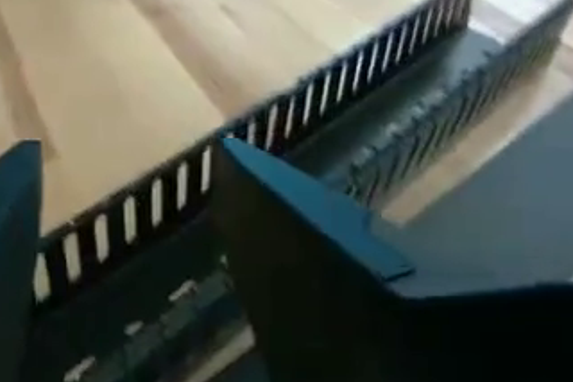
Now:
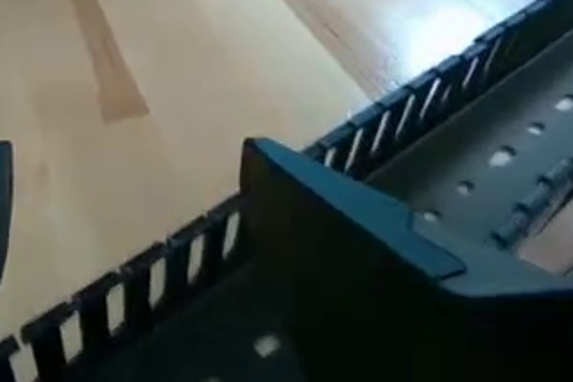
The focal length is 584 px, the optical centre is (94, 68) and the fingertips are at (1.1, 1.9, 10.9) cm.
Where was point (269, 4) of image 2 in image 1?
[165, 62]
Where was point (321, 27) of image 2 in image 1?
[205, 78]
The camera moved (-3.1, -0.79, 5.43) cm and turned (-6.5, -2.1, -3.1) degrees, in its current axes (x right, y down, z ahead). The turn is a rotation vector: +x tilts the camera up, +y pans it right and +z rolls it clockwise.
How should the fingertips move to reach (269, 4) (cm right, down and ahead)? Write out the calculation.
Match in image 1: (165, 62)
Lens distortion: small
Without the rotation = (165, 62) rotated by (6.5, 2.1, 3.1) degrees = (189, 0)
Parallax in x = 189 - 269 = -80 px
Pixels from centre = 189 - 94 = 95 px
Depth = (focal length * move right - pixels from centre * move ahead) / parallax = (584 * (-3.1) - 95 * 5.43) / (-80) = (-1810.4 - 515.85) / (-80) = -2326.25 / (-80) = 29.1 cm
Right of the camera = (x - centre x) * depth / focal length = (269 - 94) * 29.1 / 584 = 8.7 cm
Down from the camera = (y - centre y) * depth / focal length = (4 - 68) * 29.1 / 584 = -3.2 cm
From the fingertips = (right, down, depth) - fingertips = (8.7, -3.2, 29.1) - (1.1, 1.9, 10.9) = (7.6, -5.1, 18.2) cm
Would the fingertips close on that exact spot? no
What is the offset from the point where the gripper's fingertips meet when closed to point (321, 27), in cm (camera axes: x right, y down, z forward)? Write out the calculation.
Match in image 1: (205, 78)
Lens distortion: small
Without the rotation = (205, 78) rotated by (6.5, 2.1, 3.1) degrees = (229, 18)
Parallax in x = 229 - 321 = -92 px
Pixels from centre = 229 - 94 = 135 px
Depth = (focal length * move right - pixels from centre * move ahead) / parallax = (584 * (-3.1) - 135 * 5.43) / (-92) = (-1810.4 - 733.05) / (-92) = -2543.45 / (-92) = 27.6 cm
Right of the camera = (x - centre x) * depth / focal length = (321 - 94) * 27.6 / 584 = 10.7 cm
Down from the camera = (y - centre y) * depth / focal length = (27 - 68) * 27.6 / 584 = -1.9 cm
From the fingertips = (right, down, depth) - fingertips = (10.7, -1.9, 27.6) - (1.1, 1.9, 10.9) = (9.6, -3.8, 16.7) cm
Would the fingertips close on that exact spot? no
